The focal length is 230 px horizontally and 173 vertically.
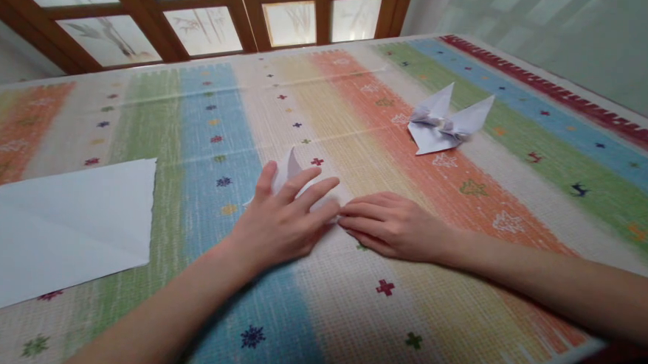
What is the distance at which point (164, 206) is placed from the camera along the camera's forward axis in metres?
0.32

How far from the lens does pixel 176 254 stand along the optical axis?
0.29 m

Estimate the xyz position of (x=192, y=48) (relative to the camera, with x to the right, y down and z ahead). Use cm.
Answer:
(-98.1, -132.2, 161.2)

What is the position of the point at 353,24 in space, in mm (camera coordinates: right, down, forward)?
(231, -1659, 1692)

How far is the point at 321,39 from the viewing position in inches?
70.14

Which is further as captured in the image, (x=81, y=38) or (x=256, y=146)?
(x=81, y=38)

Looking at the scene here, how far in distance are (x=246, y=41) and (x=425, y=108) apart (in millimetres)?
1965

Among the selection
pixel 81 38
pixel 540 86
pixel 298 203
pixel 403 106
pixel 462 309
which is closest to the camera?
pixel 298 203

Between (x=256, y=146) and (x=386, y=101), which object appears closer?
(x=256, y=146)

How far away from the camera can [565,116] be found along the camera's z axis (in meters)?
0.44

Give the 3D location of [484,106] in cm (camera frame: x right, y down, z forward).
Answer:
(25.0, -15.6, 34.4)

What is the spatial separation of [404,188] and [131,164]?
42.8cm

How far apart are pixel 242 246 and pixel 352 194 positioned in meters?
0.17

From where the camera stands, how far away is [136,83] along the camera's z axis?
507mm

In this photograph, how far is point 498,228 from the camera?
1.011ft

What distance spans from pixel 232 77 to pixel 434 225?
0.57 m

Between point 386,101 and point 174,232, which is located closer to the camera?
point 174,232

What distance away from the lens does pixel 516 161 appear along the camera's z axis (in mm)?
371

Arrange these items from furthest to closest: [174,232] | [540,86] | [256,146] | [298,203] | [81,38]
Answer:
[81,38]
[540,86]
[256,146]
[174,232]
[298,203]

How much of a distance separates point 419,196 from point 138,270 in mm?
372

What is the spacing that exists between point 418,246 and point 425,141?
24.0cm

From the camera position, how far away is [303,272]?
0.28 metres

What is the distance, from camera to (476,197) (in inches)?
13.09
